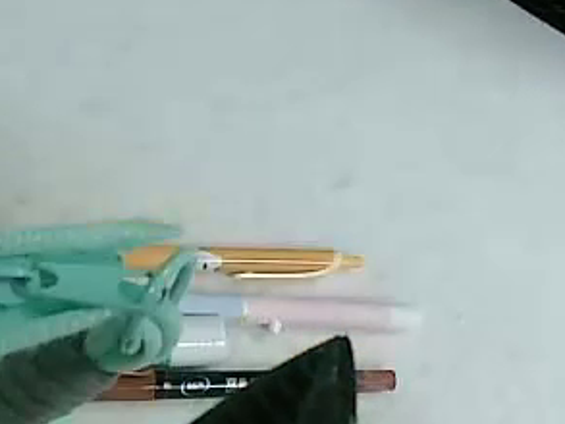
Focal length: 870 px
Point (8,230) is at a depth of 37.3 cm.
Measured from the camera, point (58,218) is 38.0 cm away.
The camera's distance to point (164,392) comes out to 35.4 cm.
